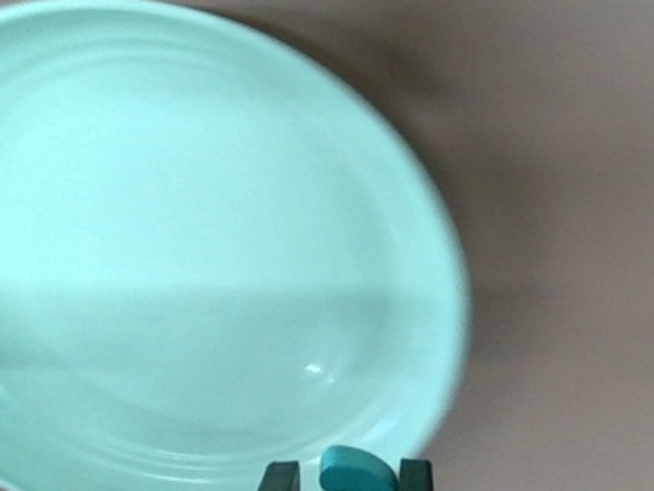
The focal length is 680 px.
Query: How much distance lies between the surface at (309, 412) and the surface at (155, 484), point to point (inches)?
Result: 2.7
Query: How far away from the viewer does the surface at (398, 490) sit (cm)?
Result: 14.6
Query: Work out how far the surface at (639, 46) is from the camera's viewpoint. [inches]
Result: 7.6
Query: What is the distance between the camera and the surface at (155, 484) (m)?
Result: 0.271
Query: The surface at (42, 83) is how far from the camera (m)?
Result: 0.209
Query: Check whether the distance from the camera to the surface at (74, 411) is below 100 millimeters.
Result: No.
